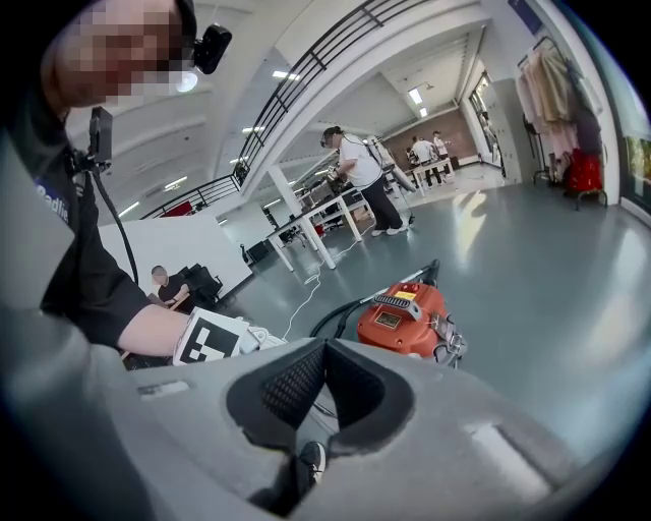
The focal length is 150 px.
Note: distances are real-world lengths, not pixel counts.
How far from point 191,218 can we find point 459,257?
5050 millimetres

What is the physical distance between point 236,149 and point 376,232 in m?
7.597

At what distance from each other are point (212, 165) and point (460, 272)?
8.823m

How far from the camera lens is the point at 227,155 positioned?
18.022 ft

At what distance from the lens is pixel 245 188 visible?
481.0 centimetres

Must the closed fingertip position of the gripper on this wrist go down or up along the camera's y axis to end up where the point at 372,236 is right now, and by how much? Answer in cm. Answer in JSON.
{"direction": "up", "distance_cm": 40.4}

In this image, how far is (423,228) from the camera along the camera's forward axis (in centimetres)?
160.4

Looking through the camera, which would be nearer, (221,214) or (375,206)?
(375,206)

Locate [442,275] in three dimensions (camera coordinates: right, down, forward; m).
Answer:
(0.789, 0.100, 0.896)

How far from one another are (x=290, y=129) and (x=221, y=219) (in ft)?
14.850

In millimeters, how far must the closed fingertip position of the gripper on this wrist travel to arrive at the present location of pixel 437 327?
357

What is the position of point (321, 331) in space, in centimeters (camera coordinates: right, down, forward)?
(-3.6, 51.2, 105.2)

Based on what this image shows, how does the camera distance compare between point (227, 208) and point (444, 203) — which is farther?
point (227, 208)

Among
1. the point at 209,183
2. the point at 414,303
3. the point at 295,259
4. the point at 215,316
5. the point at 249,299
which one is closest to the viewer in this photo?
the point at 215,316

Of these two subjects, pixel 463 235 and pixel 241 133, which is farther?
pixel 241 133

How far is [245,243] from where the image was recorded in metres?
6.072

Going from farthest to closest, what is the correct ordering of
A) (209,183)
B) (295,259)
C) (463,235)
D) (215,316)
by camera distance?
(209,183) > (295,259) > (463,235) > (215,316)

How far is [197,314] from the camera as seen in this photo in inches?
5.60

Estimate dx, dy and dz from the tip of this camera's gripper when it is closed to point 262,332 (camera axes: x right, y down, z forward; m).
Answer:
(-0.085, 0.050, 0.093)

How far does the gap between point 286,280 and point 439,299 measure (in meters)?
2.273

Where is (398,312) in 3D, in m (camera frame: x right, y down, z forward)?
(0.185, 0.136, 0.367)

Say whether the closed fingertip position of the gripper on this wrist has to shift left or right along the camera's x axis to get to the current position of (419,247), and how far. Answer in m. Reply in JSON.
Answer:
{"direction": "right", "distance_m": 0.882}

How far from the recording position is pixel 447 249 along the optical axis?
1.074 m

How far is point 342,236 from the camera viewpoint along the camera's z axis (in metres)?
3.035

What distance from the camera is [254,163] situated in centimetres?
372.4

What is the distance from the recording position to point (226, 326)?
0.154 metres

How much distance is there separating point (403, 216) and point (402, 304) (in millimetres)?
2346
